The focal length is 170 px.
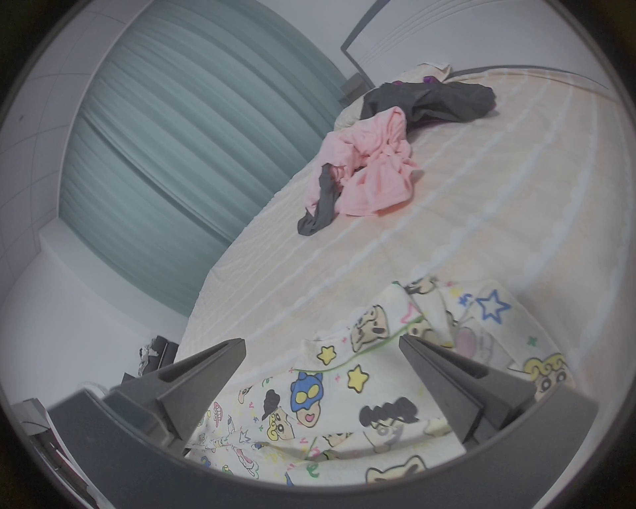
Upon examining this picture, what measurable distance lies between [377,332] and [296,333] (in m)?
0.136

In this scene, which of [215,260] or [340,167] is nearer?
[340,167]

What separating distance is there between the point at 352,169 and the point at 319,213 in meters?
0.117

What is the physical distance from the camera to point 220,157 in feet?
3.842

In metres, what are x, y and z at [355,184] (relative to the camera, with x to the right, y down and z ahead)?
(0.068, -0.125, 0.288)

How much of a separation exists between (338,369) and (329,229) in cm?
25.6

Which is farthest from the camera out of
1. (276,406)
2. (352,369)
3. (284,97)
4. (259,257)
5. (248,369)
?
(284,97)

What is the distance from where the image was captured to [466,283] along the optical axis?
11.4cm

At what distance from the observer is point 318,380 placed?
15.2cm

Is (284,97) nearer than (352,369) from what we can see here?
No

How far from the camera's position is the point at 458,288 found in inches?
4.45

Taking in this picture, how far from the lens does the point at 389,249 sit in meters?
0.211

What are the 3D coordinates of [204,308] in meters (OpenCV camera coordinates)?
(-0.580, 0.273, 0.767)

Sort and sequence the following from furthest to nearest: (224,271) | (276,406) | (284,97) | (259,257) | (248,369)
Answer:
(284,97), (224,271), (259,257), (248,369), (276,406)

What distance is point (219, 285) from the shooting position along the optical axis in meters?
0.781

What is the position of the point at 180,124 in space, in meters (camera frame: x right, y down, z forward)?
(-1.105, -1.050, 0.928)

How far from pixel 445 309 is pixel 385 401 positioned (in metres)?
0.086

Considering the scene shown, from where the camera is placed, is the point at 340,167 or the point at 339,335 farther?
the point at 340,167

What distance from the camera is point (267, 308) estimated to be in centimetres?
33.4

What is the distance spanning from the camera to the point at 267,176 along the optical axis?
1.337 metres

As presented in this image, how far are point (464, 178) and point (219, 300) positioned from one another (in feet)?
2.643

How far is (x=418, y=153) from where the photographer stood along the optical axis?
282mm

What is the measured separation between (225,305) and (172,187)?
54.85 inches
